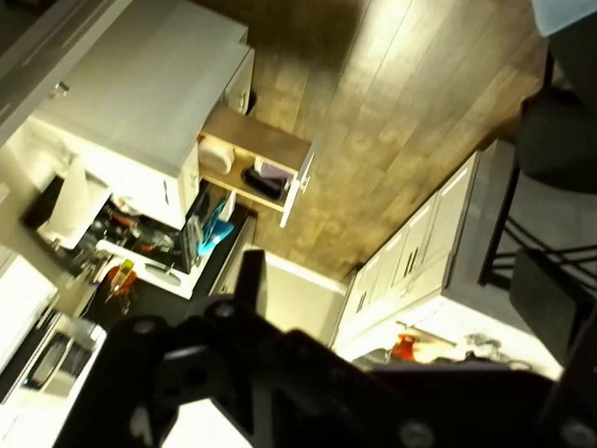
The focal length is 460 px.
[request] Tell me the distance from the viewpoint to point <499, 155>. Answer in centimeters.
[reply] 205.4 centimeters
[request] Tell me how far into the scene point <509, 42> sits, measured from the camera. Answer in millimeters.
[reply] 1676 millimeters
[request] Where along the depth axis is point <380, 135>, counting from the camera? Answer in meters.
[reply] 2.387 meters
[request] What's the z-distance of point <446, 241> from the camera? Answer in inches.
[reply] 77.8 inches
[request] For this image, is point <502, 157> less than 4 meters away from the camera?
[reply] yes
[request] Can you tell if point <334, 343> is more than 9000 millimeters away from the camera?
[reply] no
